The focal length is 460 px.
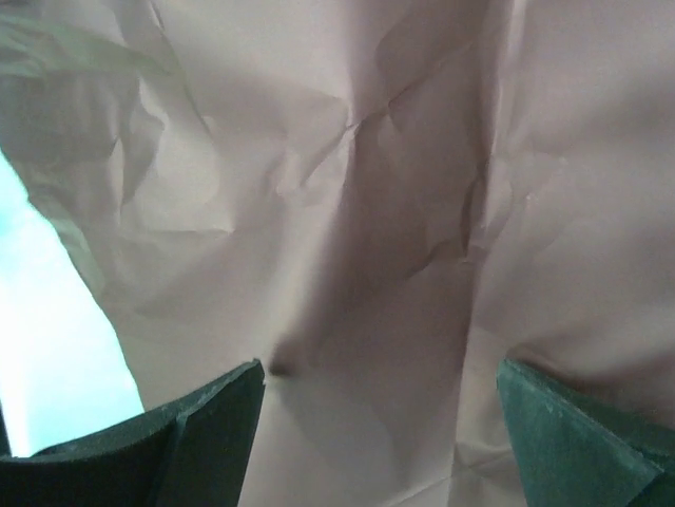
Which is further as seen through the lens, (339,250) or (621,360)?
(339,250)

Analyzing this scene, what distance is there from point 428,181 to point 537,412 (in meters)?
0.08

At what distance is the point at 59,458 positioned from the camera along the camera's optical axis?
2.60 inches

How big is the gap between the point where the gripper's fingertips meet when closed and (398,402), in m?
0.04

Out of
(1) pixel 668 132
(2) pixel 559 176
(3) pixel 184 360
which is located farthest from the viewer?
(3) pixel 184 360

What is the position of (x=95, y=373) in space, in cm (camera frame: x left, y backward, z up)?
(19.9, -39.9, -9.9)

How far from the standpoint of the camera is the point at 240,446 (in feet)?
0.41

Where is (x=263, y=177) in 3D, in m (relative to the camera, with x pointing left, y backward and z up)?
(0.028, -0.178, 0.029)

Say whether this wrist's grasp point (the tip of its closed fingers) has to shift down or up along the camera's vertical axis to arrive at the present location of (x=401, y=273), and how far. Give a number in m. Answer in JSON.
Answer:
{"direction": "up", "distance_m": 0.031}

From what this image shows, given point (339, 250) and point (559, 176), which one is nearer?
point (559, 176)

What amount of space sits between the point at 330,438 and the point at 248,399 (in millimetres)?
70

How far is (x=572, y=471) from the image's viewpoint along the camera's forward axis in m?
0.09

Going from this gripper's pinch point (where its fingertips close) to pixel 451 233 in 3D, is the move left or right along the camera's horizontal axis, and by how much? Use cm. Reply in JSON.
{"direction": "right", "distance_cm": 2.4}

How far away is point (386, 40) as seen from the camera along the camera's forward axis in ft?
0.48

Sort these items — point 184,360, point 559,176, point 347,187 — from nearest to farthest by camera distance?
1. point 559,176
2. point 347,187
3. point 184,360

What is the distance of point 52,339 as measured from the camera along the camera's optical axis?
18.51 inches

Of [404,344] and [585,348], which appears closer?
[585,348]

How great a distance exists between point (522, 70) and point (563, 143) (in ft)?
0.08

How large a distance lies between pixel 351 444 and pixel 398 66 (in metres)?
0.14

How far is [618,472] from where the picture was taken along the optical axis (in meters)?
0.07

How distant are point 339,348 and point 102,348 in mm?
278

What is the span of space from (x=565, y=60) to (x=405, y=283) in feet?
0.28

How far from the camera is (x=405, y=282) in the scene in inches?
6.39

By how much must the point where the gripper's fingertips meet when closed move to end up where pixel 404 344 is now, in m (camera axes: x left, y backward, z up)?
(-0.011, -0.022, 0.004)

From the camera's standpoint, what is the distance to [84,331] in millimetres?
404

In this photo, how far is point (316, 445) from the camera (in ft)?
0.63

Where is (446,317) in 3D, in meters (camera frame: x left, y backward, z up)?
(-0.038, -0.157, -0.022)
